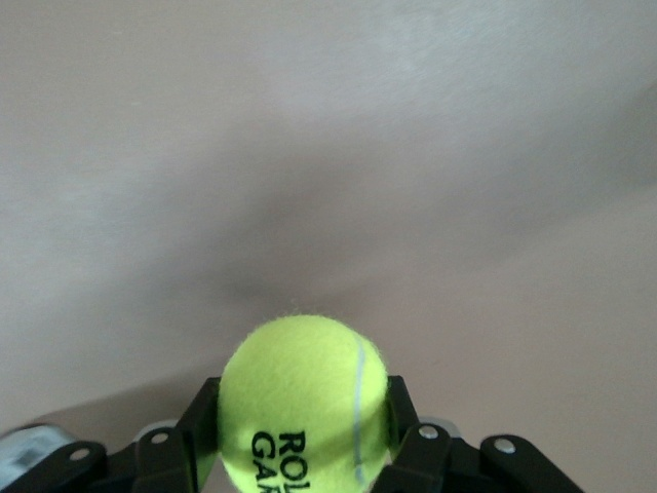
Checking: how far is the spot at pixel (458, 353) from my camera right now, in centimeters? Leave out the unit.
31.0
How far into the scene is the spot at pixel (319, 435), counting from the camera, in centimeters? Leave out the unit.
11.9
Give the depth of the spot at pixel (360, 269) relative to the camera. Use centimeters. Leave out the unit.
29.0
Looking at this photo, what's the depth of the spot at pixel (162, 347), in centimeters? Leave out the unit.
31.5
How far is the spot at pixel (606, 428) from me, looking through this camera, in centimeters? Leave out the unit.
33.0
